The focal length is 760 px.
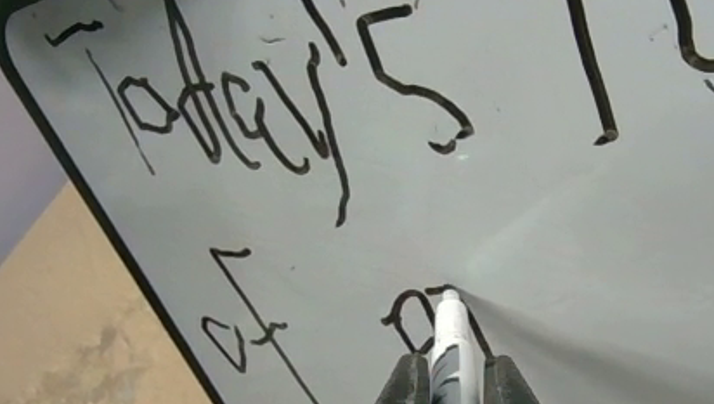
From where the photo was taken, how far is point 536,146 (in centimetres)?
16.5

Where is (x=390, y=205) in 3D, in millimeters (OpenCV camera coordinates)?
(9, 1, 196)

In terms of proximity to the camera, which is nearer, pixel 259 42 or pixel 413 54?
pixel 413 54

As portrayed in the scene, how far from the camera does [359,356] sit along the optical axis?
234 millimetres

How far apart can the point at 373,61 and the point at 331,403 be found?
4.97 inches

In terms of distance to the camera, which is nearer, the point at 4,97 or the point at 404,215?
the point at 404,215

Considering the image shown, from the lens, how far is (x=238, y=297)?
24.9 cm

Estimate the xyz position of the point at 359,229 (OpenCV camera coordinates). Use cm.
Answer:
(0.1, 0.8, 20.6)

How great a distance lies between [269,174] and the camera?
0.702ft

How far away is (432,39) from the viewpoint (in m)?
0.167

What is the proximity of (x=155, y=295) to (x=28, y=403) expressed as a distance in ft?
0.923

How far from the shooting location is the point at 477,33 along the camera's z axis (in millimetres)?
161

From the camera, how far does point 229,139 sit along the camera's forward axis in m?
0.215

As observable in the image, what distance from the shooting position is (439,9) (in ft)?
0.533

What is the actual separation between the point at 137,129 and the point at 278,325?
7.2cm

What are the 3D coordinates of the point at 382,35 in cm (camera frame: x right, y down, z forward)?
(0.6, -3.6, 17.3)

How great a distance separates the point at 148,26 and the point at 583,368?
0.471ft

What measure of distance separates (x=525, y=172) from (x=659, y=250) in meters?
0.035

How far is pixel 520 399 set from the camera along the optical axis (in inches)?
4.84

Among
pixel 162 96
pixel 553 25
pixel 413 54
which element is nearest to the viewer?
pixel 553 25

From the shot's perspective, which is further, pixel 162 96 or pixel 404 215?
pixel 162 96

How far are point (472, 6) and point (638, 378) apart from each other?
0.100m

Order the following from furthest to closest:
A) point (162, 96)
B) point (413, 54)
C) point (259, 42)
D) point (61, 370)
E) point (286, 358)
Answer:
point (61, 370) → point (286, 358) → point (162, 96) → point (259, 42) → point (413, 54)
